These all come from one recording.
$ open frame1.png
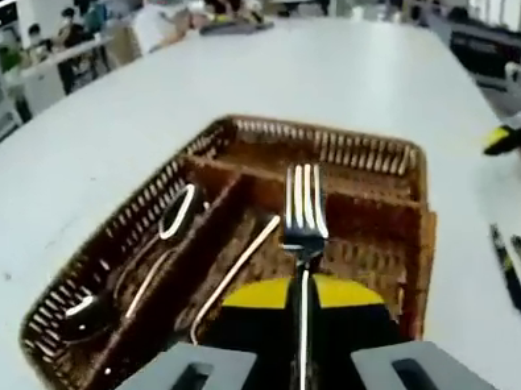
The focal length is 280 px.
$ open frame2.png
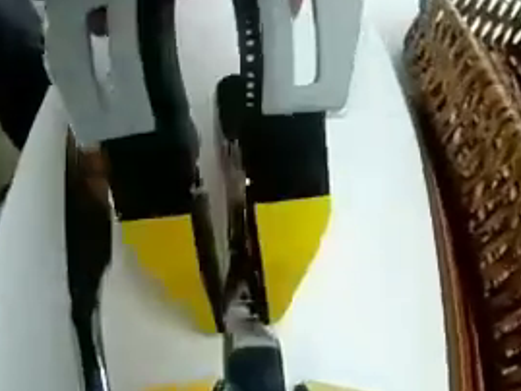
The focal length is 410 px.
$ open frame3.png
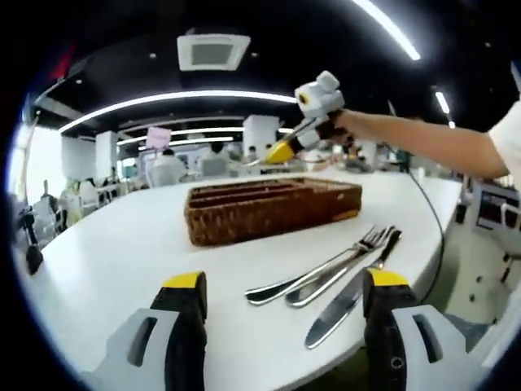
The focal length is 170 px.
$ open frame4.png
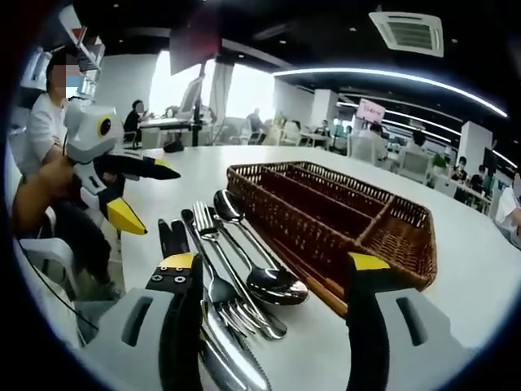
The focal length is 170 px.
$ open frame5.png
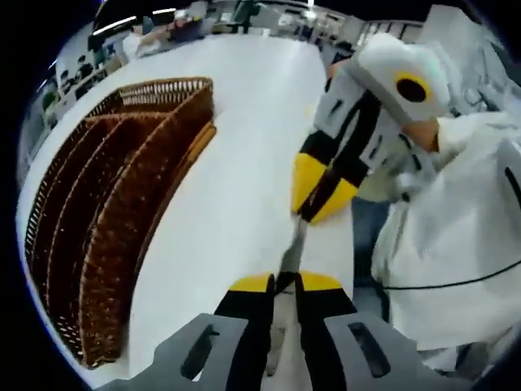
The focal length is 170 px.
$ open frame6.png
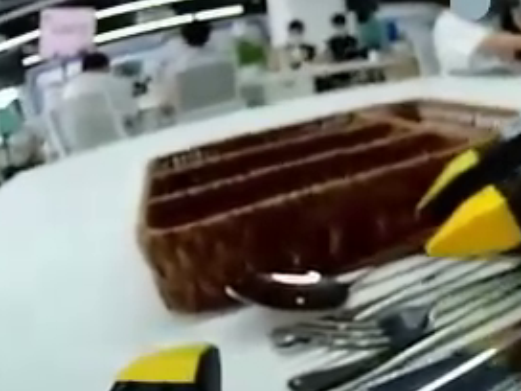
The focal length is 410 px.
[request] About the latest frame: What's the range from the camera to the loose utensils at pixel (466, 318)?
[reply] Roughly 16.8 cm.
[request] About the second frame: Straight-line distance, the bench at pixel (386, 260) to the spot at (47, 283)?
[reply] Roughly 12.7 cm.
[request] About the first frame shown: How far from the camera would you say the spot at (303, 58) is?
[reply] Roughly 70.8 cm.
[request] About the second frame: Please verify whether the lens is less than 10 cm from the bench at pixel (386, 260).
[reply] No.
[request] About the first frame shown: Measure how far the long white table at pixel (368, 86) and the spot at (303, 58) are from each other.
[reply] Roughly 26.5 cm.
